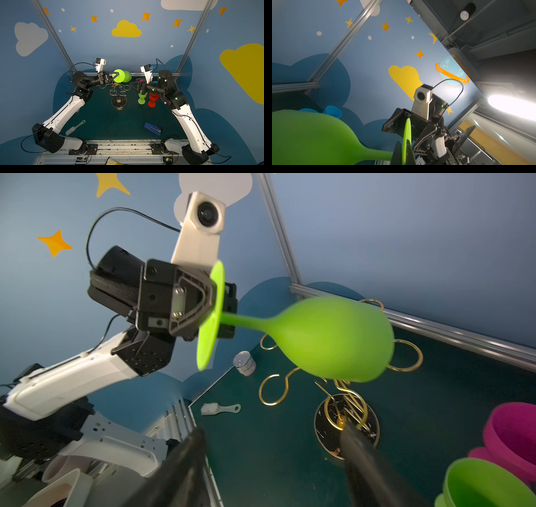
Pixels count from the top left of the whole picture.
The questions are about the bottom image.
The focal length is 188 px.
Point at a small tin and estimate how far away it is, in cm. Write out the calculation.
Pixel: (244, 362)
Edge pixels: (237, 354), (253, 373)
Size in the image = sqrt((253 - 237)^2 + (373 - 354)^2) = 25 px
Actual size: about 9.7 cm
Distance = focal length * actual size / size in the image = 188 * 9.7 / 25 = 72.9 cm
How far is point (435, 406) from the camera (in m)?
0.450
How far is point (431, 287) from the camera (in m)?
0.497
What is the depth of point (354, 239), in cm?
58.5
